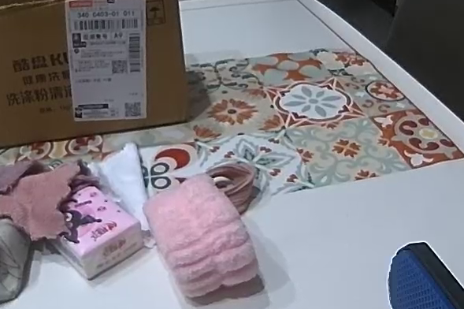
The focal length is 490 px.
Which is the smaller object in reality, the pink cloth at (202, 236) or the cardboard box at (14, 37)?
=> The pink cloth
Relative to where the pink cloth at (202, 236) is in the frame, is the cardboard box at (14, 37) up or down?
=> Up
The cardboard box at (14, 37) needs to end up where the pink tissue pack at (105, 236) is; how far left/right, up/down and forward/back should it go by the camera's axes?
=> Right 10.5 centimetres, down 15.2 centimetres, back 10.7 centimetres
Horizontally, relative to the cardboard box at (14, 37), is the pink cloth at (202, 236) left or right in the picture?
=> Right
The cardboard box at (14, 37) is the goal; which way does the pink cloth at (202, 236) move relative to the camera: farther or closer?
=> Farther
